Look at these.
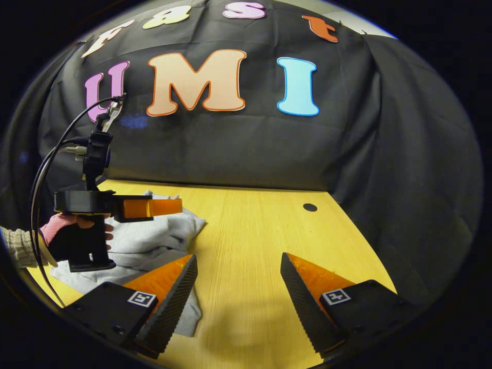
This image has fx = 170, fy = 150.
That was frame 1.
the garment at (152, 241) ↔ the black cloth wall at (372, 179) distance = 108 centimetres.
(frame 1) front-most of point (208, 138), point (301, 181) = Point (208, 138).
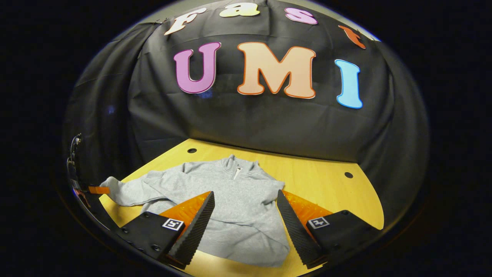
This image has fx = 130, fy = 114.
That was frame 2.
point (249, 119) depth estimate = 61 centimetres.
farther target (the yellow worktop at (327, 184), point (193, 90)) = Point (193, 90).
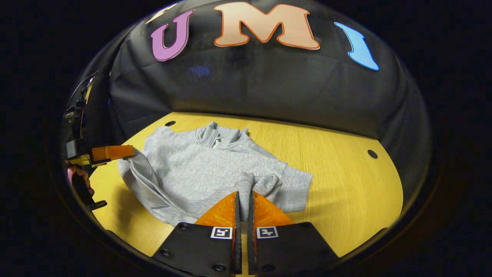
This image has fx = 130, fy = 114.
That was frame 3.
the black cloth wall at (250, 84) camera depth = 41 centimetres.
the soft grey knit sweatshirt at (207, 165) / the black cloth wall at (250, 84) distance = 34 centimetres.
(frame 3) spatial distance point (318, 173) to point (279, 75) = 37 centimetres.
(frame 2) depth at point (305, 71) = 46 centimetres.
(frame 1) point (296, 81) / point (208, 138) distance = 46 centimetres.
